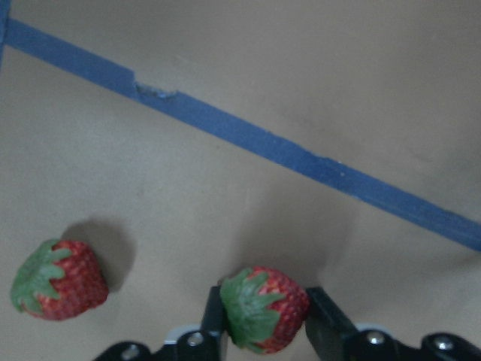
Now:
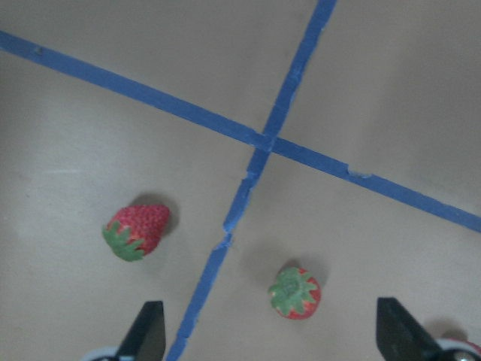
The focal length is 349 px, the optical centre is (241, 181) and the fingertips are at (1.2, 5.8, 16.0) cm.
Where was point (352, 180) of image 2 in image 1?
[144, 101]
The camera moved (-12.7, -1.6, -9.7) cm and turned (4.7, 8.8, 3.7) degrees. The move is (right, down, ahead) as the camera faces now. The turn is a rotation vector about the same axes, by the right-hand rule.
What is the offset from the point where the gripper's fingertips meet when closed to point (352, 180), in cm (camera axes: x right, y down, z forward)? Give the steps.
Same point in image 1: (144, 101)
Lens distortion: small
Without the rotation = (144, 101) rotated by (-4.7, -8.8, -3.7) degrees = (81, 135)
Disparity in x = 81 − 352 = -271 px
Pixels from centre = 81 − 241 = -160 px
Depth = (focal length × move right − pixels from centre × move ahead) ÷ disparity = (349 × (-12.7) − (-160) × (-9.7)) ÷ (-271) = (-4432.3 − 1552) ÷ (-271) = -5984.3 ÷ (-271) = 22.1 cm
Right of the camera = (x − centre x) × depth ÷ focal length = (352 − 241) × 22.1 ÷ 349 = 7.0 cm
Down from the camera = (y − centre y) × depth ÷ focal length = (180 − 181) × 22.1 ÷ 349 = -0.1 cm
Offset = (right, down, depth) − fingertips = (7.0, -0.1, 22.1) − (1.2, 5.8, 16.0) = (5.8, -5.9, 6.1) cm
Between the fingers? no
